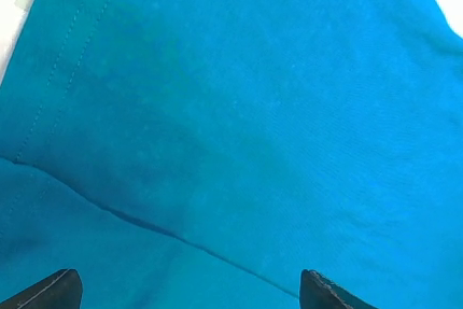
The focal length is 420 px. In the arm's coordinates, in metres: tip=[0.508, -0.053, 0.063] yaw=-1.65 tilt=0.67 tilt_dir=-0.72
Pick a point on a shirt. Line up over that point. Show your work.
Shirt: pixel (269, 140)
Spot straight below the gripper: (147, 232)
Gap right in the image ≈ 0.062 m
Gap up in the image ≈ 0.037 m
Image right, in the arm's axes = (cos(yaw), sin(yaw)) = (cos(-1.65), sin(-1.65)) = (-0.079, -0.997)
Image up, in the arm's axes = (-sin(yaw), cos(yaw)) = (0.997, -0.079)
Move = gap right × image right + gap up × image up = 0.062 × (-0.079, -0.997) + 0.037 × (0.997, -0.079) = (0.032, -0.065) m
Goal = tip + move = (0.508, -0.053) + (0.032, -0.065) = (0.540, -0.118) m
Length of the move = √(0.032² + (-0.065)²) = 0.072 m
Lined up already (within 0.02 m)? 0.072 ≥ 0.02, so no
